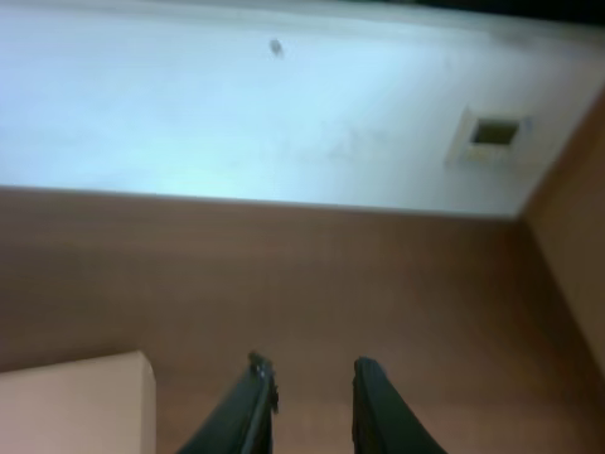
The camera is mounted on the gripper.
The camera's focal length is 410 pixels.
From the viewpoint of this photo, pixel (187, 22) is 617 millimeters away.
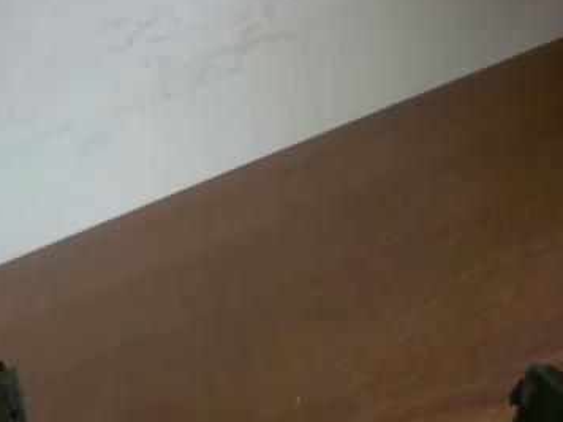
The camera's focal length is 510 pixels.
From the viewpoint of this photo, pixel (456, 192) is 441 millimeters away.
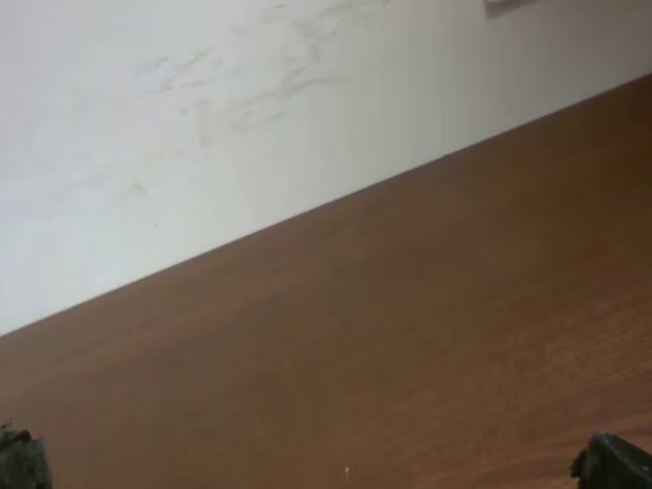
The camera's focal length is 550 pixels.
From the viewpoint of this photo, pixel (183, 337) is 485 millimeters away.
